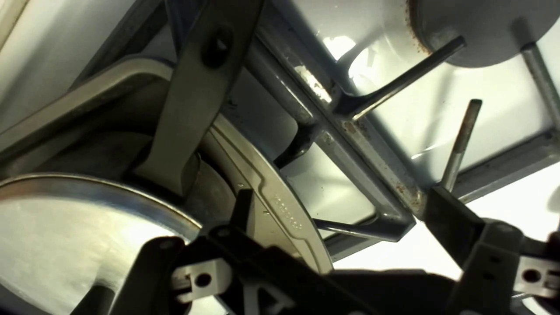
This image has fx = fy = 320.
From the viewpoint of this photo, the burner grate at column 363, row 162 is 25 cm away.
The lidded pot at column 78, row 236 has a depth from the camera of 17 cm.
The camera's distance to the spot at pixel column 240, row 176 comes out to 18 cm.
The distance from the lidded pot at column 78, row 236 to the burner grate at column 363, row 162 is 19 cm.
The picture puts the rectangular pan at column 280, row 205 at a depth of 18 cm.
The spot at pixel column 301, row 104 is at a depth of 22 cm.
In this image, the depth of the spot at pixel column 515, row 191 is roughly 25 cm.
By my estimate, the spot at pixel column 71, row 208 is 16 cm from the camera.
